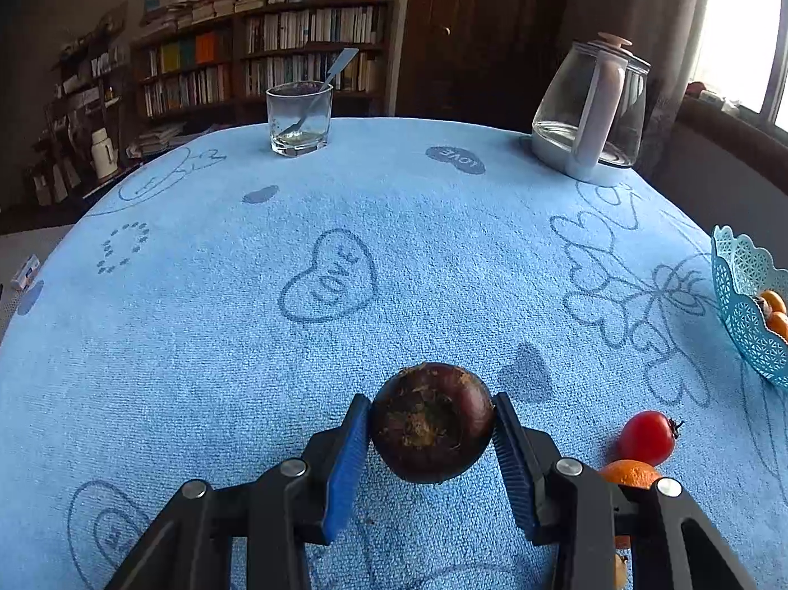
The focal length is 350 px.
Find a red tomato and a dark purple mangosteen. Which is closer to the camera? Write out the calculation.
Red tomato: at (649, 437), depth ≈ 13.1 cm
Dark purple mangosteen: at (432, 429), depth ≈ 10.3 cm
Compare the depths: 10.3 < 13.1
Answer: dark purple mangosteen
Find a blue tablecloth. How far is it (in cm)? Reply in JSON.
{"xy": [378, 213], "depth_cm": 25.6}
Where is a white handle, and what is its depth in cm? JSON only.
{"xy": [591, 112], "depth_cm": 28.9}
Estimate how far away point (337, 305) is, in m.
0.188
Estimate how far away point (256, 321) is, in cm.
17.1
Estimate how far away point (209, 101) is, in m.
1.396
